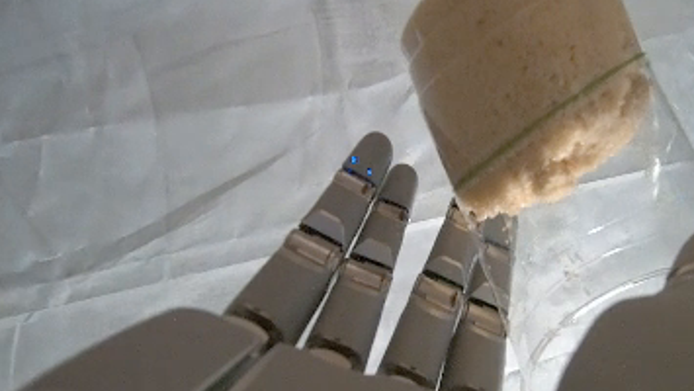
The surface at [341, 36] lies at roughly 49.8 centimeters from the camera.
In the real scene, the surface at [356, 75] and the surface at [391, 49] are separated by 4.8 centimeters, point to point.
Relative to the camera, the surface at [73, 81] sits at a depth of 45.8 centimeters.
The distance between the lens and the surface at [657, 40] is 58.0 centimeters.
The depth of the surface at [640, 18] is 57.1 centimeters.
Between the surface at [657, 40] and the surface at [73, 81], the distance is 69.1 centimeters.
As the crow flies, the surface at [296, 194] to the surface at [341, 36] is 16.1 centimeters.
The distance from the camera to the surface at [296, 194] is 50.1 centimeters.
